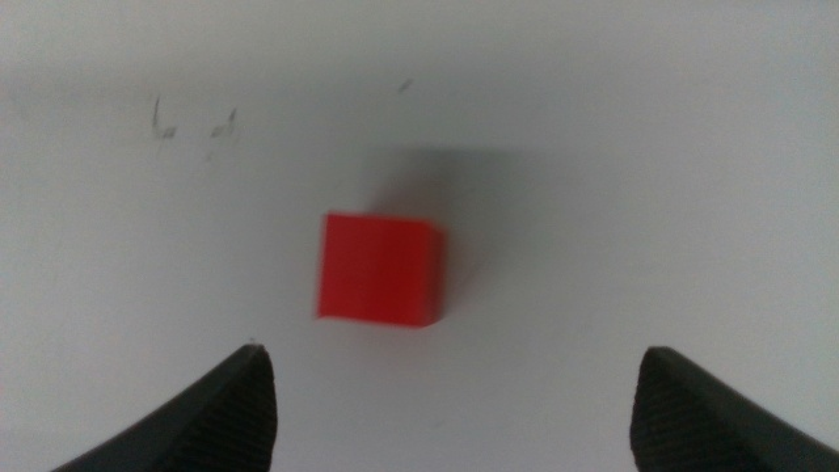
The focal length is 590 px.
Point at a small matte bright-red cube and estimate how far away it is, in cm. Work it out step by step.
Pixel: (383, 249)
Opposite edges: (377, 321), (386, 217)
Apparent size = √((386 - 377)² + (321 - 217)²) = 104 px
True size ≈ 4.5 cm
Depth = focal length × true size / apparent size = 590 × 4.5 / 104 = 25.5 cm
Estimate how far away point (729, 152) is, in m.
0.30
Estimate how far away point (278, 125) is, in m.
0.34
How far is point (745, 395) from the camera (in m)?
0.29
